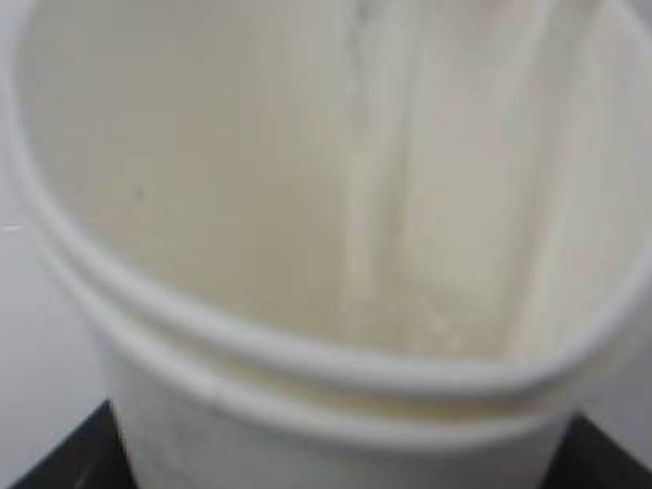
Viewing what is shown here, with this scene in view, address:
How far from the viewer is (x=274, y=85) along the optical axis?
114mm

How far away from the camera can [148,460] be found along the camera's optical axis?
3.82 inches

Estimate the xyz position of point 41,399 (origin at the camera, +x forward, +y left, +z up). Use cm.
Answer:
(19.1, 6.8, -3.7)

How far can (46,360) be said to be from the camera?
0.650 ft

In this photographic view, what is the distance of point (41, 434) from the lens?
0.185 meters

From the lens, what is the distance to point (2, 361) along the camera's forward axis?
0.658 feet

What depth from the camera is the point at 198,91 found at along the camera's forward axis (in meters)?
0.110

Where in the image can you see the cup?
(350, 368)

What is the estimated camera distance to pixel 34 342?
20.2 cm

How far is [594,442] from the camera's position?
9.5 cm

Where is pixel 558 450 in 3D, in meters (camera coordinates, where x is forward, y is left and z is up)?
(0.093, -0.028, -0.024)
